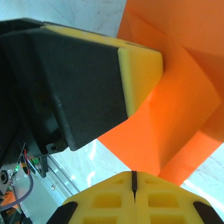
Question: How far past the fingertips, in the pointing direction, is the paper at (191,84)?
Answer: 3.4 cm ahead.

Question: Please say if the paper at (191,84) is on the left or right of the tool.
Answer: That's right.

